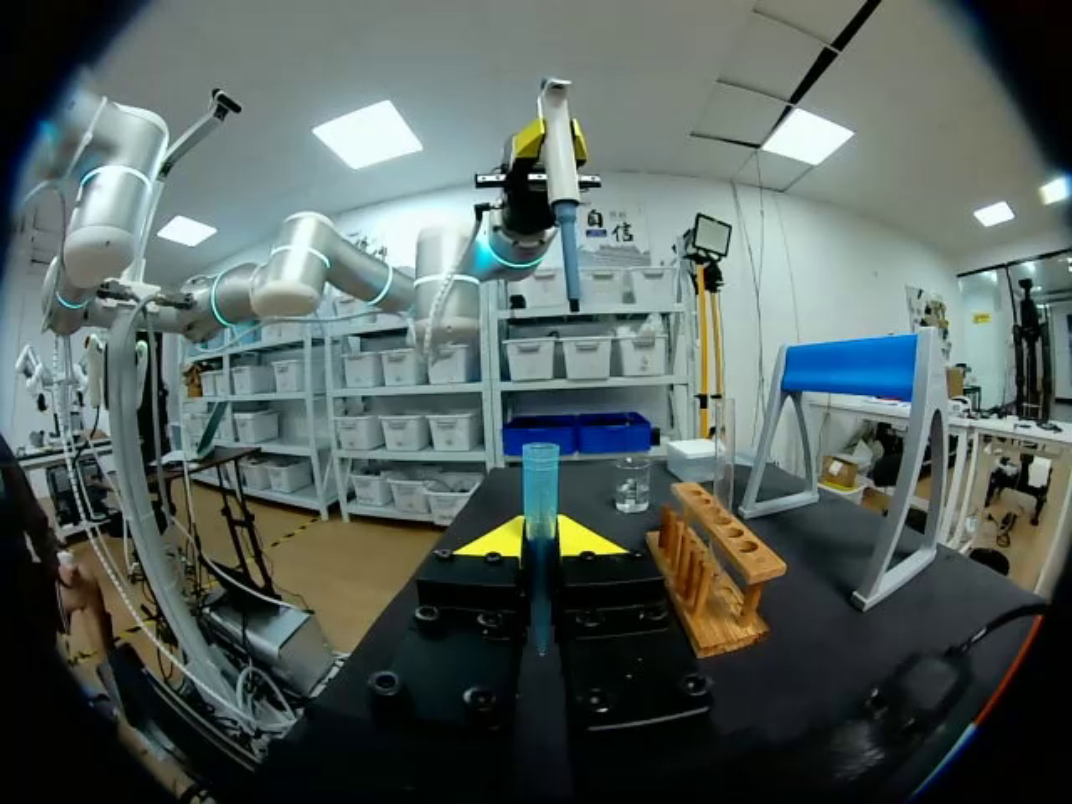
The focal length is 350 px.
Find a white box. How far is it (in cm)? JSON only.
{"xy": [587, 352], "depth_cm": 191.6}
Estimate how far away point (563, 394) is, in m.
2.555
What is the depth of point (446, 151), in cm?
207.3
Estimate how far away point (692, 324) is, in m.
1.907
